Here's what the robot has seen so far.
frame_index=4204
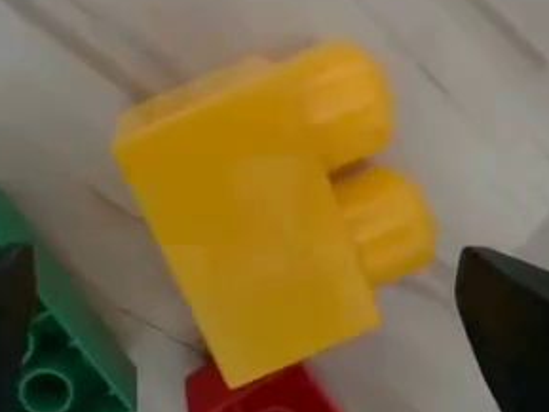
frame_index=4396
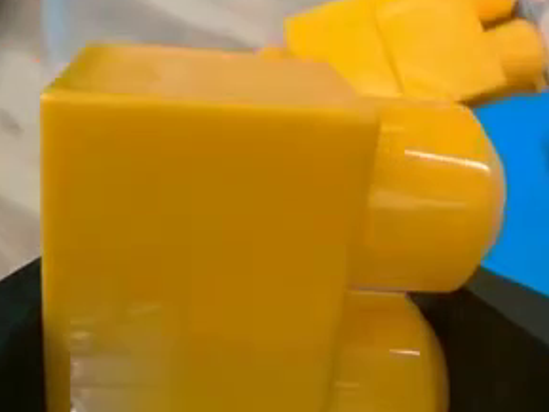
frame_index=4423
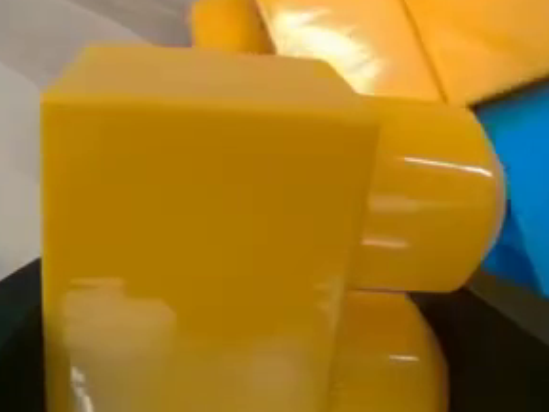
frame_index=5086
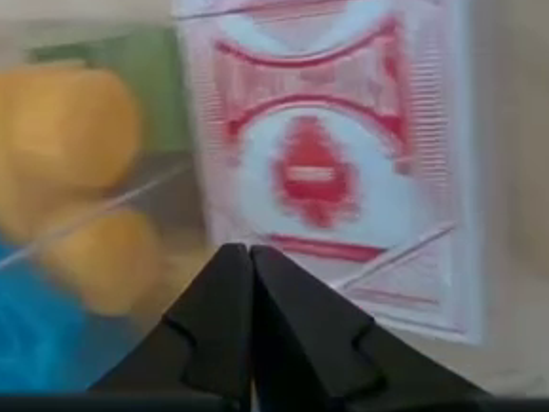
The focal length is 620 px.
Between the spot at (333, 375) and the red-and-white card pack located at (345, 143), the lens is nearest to the spot at (333, 375).
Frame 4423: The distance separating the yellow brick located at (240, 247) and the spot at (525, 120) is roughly 11.7 cm.
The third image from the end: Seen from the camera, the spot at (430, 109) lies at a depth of 8.9 cm.
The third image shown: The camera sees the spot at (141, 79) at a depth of 7.6 cm.
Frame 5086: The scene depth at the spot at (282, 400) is 8.3 cm.
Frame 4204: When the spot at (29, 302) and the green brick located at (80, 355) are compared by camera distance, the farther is the green brick located at (80, 355).
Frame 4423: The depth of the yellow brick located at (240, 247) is 7.4 cm.
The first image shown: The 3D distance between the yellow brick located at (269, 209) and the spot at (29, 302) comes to 5.2 cm.
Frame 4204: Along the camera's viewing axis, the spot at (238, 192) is 12.8 cm out.
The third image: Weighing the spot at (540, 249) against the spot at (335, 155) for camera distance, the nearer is the spot at (335, 155).
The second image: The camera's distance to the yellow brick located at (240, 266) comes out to 7.5 cm.
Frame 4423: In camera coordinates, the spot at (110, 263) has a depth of 7.3 cm.
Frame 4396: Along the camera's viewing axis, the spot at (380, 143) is 8.2 cm out.
